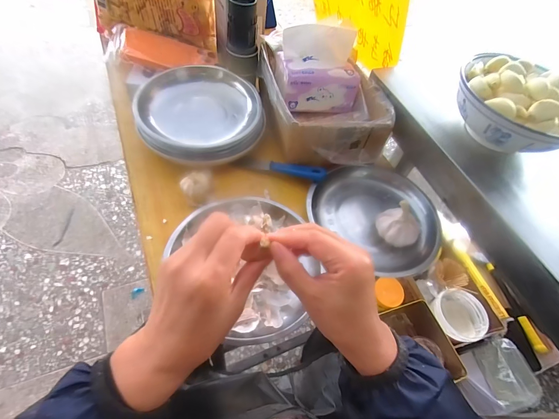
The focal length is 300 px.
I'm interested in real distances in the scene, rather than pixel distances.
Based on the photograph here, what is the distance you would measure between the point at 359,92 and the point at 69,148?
130.9 cm

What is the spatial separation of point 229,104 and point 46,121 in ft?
4.423

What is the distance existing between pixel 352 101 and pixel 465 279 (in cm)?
61.1

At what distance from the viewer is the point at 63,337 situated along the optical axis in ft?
2.985

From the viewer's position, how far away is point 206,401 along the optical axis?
0.486m

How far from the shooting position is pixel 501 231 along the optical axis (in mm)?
330

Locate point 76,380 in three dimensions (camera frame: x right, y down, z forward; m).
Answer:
(-0.142, 0.120, 0.212)

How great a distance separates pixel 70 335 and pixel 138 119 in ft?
2.701

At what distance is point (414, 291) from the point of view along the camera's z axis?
0.813m

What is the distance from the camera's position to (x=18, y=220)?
110.3cm

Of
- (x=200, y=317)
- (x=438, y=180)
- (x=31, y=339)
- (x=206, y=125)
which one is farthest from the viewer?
(x=31, y=339)

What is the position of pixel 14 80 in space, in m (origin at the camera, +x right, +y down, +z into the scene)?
(-1.317, -0.641, 1.506)

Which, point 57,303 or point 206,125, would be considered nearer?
point 206,125

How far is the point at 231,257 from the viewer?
0.696 feet

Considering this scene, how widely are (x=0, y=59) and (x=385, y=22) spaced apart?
2037 mm

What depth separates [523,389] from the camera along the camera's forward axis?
27.36 inches

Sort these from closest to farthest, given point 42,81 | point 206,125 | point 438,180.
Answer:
point 438,180 → point 206,125 → point 42,81

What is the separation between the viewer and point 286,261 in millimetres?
241

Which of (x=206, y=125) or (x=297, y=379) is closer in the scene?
(x=206, y=125)

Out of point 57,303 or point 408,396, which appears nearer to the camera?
point 408,396

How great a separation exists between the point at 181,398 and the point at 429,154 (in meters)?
0.506

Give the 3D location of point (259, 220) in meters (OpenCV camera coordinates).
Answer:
(-0.026, 0.014, 0.389)

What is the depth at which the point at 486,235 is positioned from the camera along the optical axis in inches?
13.86
